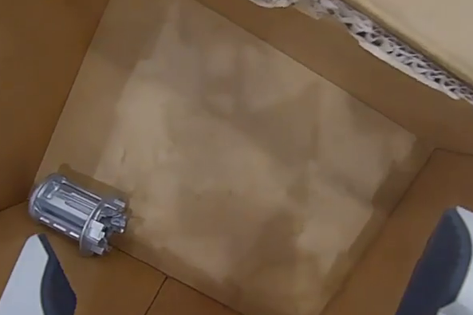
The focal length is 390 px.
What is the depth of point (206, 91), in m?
0.326
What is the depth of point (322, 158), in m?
0.339
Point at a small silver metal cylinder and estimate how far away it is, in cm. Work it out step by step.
Pixel: (80, 215)
Opposite edges: (39, 182), (114, 234)
Size in the image = sqrt((114 - 39)^2 + (234 - 182)^2) = 91 px
Actual size ≈ 7.1 cm
Depth = focal length * actual size / size in the image = 390 * 7.1 / 91 = 30.4 cm
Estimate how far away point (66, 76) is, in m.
0.311
